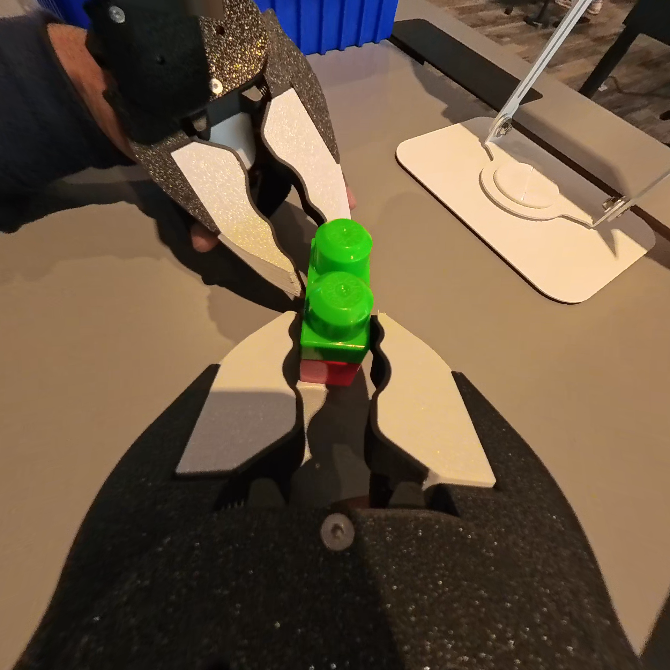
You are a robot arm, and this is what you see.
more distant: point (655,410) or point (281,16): point (281,16)
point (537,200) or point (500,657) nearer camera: point (500,657)
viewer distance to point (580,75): 235 centimeters
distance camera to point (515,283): 23 centimeters
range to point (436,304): 21 centimeters
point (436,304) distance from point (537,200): 16 centimeters
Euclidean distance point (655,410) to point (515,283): 12 centimeters
